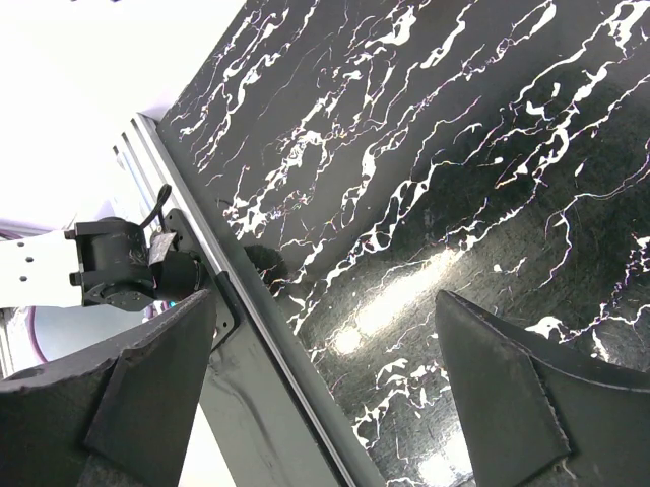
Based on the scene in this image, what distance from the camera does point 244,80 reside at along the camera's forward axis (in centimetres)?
50.8

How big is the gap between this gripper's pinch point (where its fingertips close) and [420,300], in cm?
21.9

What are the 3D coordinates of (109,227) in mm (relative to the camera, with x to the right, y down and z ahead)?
(-220, -20, 395)

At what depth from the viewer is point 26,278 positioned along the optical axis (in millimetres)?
348

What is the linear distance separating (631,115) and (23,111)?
0.701m

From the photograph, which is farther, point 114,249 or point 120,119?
point 120,119

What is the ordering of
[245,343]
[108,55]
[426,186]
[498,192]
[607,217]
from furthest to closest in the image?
[108,55], [245,343], [426,186], [498,192], [607,217]

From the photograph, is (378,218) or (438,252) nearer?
(438,252)

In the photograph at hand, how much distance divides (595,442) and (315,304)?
1.160 ft

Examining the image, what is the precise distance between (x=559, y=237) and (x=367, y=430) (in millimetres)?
232

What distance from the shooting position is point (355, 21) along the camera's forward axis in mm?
426

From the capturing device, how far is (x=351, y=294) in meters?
0.388

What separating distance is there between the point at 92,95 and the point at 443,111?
1.675 ft

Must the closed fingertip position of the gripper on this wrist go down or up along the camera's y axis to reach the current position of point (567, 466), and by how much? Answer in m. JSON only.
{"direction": "down", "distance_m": 0.019}

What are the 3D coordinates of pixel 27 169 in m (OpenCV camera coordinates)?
(-0.469, -0.121, 0.612)

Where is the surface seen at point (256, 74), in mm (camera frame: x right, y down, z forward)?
(-91, -218, 498)

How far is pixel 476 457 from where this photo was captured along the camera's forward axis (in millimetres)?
110

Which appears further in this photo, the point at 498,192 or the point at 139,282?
the point at 139,282

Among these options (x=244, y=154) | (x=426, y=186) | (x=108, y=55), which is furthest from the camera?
(x=108, y=55)

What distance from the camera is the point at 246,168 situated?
48.7cm

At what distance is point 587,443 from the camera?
63mm

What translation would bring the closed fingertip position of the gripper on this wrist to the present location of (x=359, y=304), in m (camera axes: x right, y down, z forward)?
(0.031, 0.035, 0.233)

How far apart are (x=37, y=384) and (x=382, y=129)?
0.371 metres

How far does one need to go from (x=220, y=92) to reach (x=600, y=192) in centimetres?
45.3

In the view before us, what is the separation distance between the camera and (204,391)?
469mm

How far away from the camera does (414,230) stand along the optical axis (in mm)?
361

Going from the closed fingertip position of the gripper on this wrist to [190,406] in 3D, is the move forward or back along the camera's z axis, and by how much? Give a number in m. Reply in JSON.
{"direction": "back", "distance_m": 0.028}
